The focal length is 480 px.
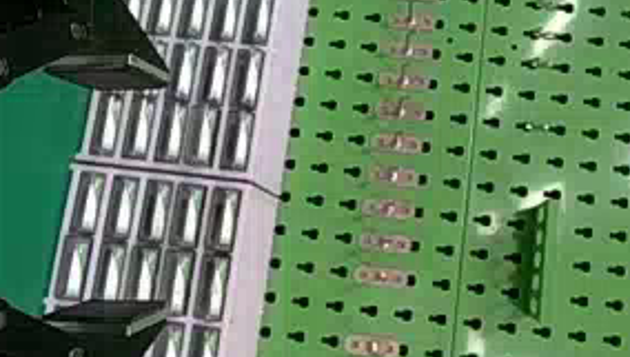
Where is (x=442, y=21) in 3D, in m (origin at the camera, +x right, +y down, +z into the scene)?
(0.201, -0.248, 0.742)

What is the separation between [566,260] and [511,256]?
0.08 meters

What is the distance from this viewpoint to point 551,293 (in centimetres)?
58.0

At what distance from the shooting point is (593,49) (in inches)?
27.39

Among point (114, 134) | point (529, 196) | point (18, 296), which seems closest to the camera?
point (18, 296)

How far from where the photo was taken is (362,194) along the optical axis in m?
0.71

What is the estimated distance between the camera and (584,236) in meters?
0.67

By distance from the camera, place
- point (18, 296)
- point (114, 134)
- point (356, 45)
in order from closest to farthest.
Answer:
point (18, 296) < point (114, 134) < point (356, 45)

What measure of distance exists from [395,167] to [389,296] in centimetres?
19.0

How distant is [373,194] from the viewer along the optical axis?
71.0 cm

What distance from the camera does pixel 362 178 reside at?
71.6cm

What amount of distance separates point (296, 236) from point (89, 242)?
0.27 meters

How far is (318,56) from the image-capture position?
0.76 meters

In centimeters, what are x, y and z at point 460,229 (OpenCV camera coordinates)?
(21.3, 7.5, 68.1)

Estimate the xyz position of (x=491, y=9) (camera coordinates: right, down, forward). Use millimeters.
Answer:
(277, -265, 732)

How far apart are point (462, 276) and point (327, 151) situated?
272 millimetres

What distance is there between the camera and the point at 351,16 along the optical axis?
2.509 feet

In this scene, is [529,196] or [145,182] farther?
[529,196]

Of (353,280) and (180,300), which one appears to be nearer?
(180,300)

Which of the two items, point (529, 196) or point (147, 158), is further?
point (529, 196)

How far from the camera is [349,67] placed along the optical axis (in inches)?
29.55

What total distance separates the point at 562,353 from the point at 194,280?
1.659 ft

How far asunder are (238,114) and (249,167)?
0.07 meters
